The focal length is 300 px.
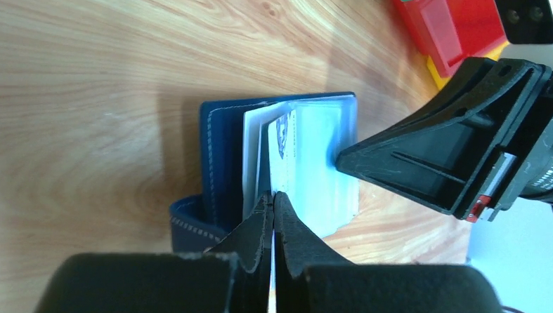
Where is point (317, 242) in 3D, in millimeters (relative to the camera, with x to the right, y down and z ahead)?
(12, 25, 86)

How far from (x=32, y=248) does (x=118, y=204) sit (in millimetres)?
31

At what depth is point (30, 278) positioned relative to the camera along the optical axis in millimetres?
105

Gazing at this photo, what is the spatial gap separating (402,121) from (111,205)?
18.1cm

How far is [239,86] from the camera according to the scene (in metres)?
0.162

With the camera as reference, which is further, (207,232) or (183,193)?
(183,193)

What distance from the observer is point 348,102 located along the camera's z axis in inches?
8.59

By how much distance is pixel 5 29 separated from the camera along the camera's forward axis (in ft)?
0.308

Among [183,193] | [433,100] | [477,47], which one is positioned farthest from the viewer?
[477,47]

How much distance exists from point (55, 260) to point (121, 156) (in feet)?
0.146

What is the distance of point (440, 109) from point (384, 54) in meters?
0.100

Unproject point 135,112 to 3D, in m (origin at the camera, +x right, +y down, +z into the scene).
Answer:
(-0.058, -0.018, 0.124)

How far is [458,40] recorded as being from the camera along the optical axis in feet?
0.928

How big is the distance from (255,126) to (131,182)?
0.059m

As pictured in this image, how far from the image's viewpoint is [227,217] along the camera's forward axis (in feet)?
0.466

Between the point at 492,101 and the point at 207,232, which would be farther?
the point at 492,101

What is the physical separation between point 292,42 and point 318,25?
0.030 metres

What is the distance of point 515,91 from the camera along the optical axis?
0.170m

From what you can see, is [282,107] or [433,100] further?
[433,100]

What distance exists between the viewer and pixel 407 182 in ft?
0.667

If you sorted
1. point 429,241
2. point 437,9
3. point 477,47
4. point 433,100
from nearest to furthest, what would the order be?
1. point 433,100
2. point 437,9
3. point 477,47
4. point 429,241

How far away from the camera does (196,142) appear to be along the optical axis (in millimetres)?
147

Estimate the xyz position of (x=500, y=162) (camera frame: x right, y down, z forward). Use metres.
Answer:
(0.131, 0.003, 0.176)
